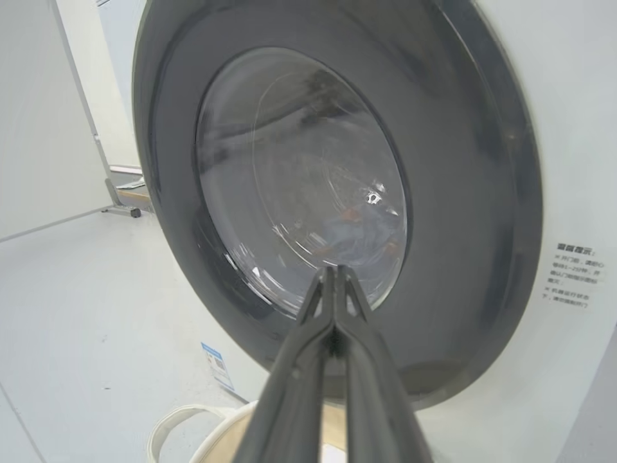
Seen from the camera, pixel 601,437 lies at a depth of 49.9 centimetres.
Looking at pixel 493,346 and pixel 592,129, the camera sits closer to pixel 592,129.
The range from the camera to pixel 86,185 is 201.5 centimetres.
Pixel 19,148 appears at a camera distance of 175.5 centimetres.
Between pixel 488,47 and pixel 601,437, the distance is 71.1 centimetres.
The depth of pixel 488,47 is 17.3 centimetres.
